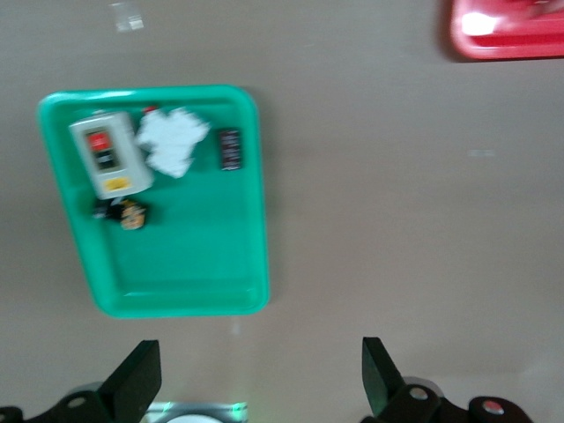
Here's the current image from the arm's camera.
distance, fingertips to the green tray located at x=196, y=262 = 0.38 meters.
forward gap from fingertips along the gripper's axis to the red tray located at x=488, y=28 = 0.26 meters.
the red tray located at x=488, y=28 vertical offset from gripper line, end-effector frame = Up 0.26 meters.
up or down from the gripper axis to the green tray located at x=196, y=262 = Down.
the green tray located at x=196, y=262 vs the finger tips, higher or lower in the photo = Higher.
